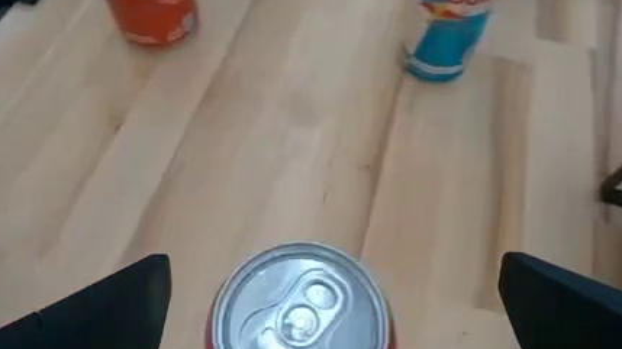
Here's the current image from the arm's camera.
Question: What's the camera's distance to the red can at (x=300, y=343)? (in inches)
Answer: About 5.5 in from the camera.

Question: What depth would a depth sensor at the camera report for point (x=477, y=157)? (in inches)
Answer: 12.7 in or so.

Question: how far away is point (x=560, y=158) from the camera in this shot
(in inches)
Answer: The camera is 12.7 in from point (x=560, y=158).

